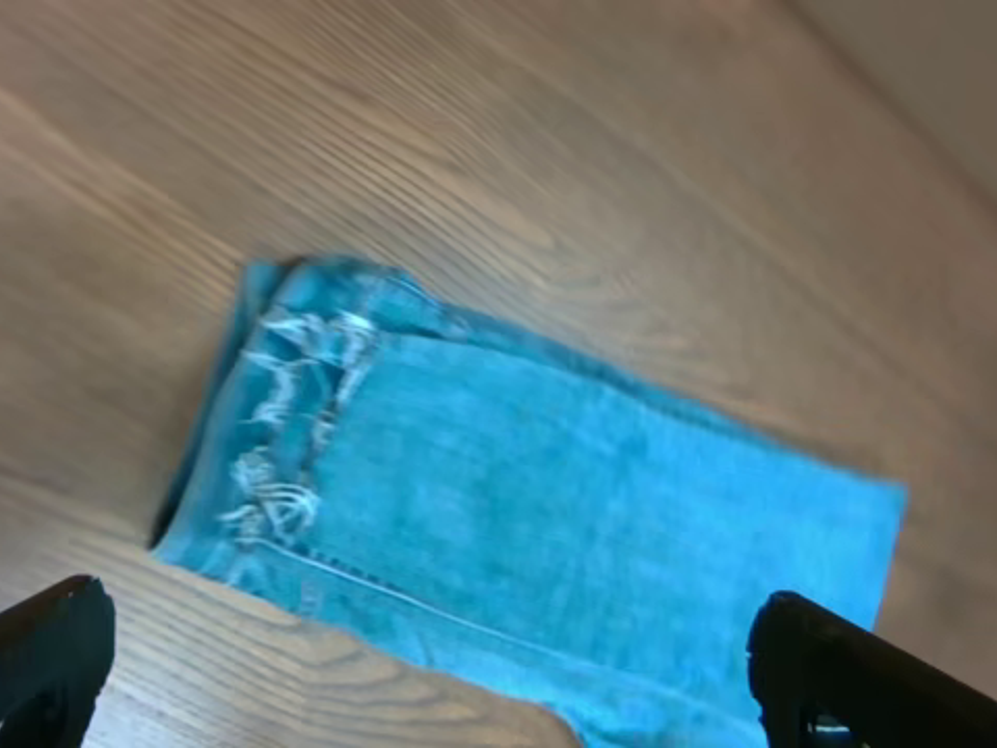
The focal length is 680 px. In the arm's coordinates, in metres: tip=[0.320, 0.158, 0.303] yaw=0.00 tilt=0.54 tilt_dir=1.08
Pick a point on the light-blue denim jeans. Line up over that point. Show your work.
Light-blue denim jeans: at (478, 499)
Where the gripper would land: (289, 443)
Error right in the image ≈ 0.116 m
Error up in the image ≈ -0.037 m
Image right, in the arm's axes = (cos(yaw), sin(yaw)) = (cos(0.00), sin(0.00)) = (1.000, 0.000)
Image up, in the arm's axes = (-sin(yaw), cos(yaw)) = (0.000, 1.000)
Move = error right × image right + error up × image up = 0.116 × (1.000, 0.000) + (-0.037) × (0.000, 1.000) = (0.116, -0.037) m
Goal = tip + move = (0.320, 0.158) + (0.116, -0.037) = (0.436, 0.121) m
Distance to move = √(0.116² + (-0.037)²) = 0.122 m
Already lined up (within 0.02 m)? 0.122 ≥ 0.02, so no
